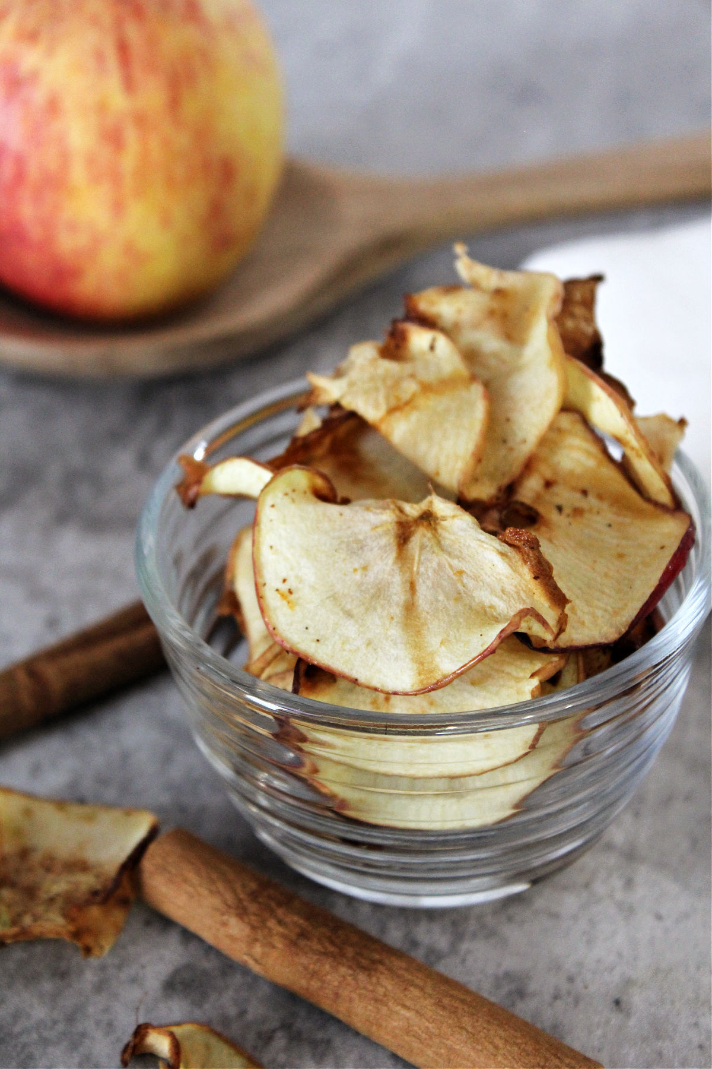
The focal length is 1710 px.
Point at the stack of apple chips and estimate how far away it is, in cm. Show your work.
Position in the image: (456, 541)
Endpoints: (358, 815), (550, 276)
Apparent span = √((550 - 358)² + (815 - 276)²) = 572 px
Real span ≈ 9.7 cm
Distance = focal length · real span / apparent span = 1710 · 9.7 / 572 = 29.0 cm
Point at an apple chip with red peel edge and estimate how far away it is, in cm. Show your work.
Position in the image: (392, 585)
Endpoints: (253, 553), (563, 623)
Apparent span = √((563 - 253)² + (623 - 553)²) = 318 px
Real span ≈ 5.2 cm
Distance = focal length · real span / apparent span = 1710 · 5.2 / 318 = 28.0 cm
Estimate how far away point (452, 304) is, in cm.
31.9
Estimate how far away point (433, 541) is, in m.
0.284
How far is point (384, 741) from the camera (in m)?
0.272
